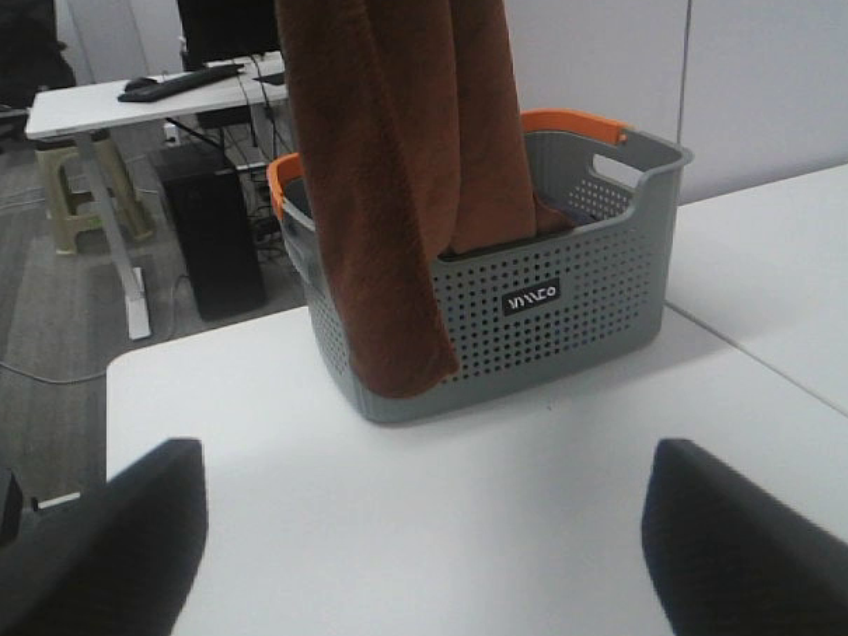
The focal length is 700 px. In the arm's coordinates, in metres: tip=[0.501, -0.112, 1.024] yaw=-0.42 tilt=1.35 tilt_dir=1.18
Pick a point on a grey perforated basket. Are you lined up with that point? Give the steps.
Grey perforated basket: at (538, 318)
Where the gripper would land, going straight down: below the picture
Error right in the picture ~ 0.068 m
Error up in the picture ~ 0.359 m
Picture right, in the arm's axes = (cos(yaw), sin(yaw)) = (cos(-0.42), sin(-0.42)) = (0.913, -0.408)
Picture up, in the arm's axes = (-sin(yaw), cos(yaw)) = (0.408, 0.913)
Move = error right * picture right + error up * picture up = 0.068 * (0.913, -0.408) + 0.359 * (0.408, 0.913) = (0.209, 0.300) m
Target = tip + move = (0.501, -0.112) + (0.209, 0.300) = (0.710, 0.188) m
Distance to move = sqrt(0.209**2 + 0.300**2) = 0.366 m
Lined up (within 0.02 m)? 0.366 >= 0.02, so no
